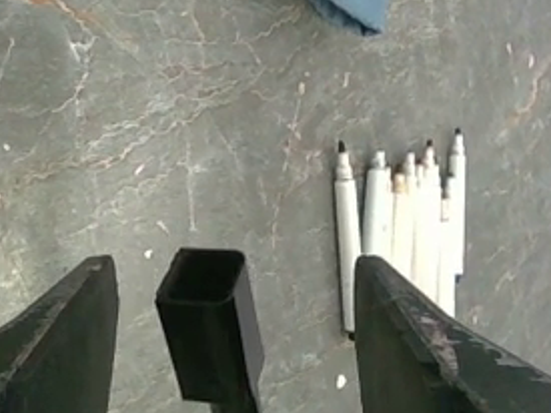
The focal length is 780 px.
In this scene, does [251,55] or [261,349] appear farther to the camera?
[251,55]

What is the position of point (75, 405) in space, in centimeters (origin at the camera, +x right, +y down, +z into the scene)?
(-2.7, 2.7, 10.7)

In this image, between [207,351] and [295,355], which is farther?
[295,355]

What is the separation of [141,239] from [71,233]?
0.03 m

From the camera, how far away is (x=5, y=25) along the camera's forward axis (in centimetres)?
20.6

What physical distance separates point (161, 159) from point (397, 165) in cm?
17.1

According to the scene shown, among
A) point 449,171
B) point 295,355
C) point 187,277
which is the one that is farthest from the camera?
point 449,171

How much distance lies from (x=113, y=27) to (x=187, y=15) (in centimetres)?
3.5

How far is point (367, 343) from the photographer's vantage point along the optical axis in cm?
12.8

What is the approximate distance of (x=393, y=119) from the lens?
391 mm

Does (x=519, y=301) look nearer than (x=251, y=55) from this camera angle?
No

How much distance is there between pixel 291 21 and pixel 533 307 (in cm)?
34.1

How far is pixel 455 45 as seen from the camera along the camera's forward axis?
17.95 inches

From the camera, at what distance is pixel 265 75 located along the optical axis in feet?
0.99

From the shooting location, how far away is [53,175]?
0.722 feet

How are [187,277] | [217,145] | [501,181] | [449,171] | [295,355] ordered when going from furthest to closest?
[501,181] → [449,171] → [295,355] → [217,145] → [187,277]

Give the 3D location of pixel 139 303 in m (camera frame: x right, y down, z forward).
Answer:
(-0.043, 0.031, 0.249)

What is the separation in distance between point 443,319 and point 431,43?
1.119 feet

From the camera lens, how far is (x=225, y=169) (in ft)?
0.93

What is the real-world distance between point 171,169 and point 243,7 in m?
0.07

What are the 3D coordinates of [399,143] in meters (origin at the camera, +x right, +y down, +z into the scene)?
(0.062, -0.032, 0.397)

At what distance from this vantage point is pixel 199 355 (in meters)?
0.12

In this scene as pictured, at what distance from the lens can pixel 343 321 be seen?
352 millimetres
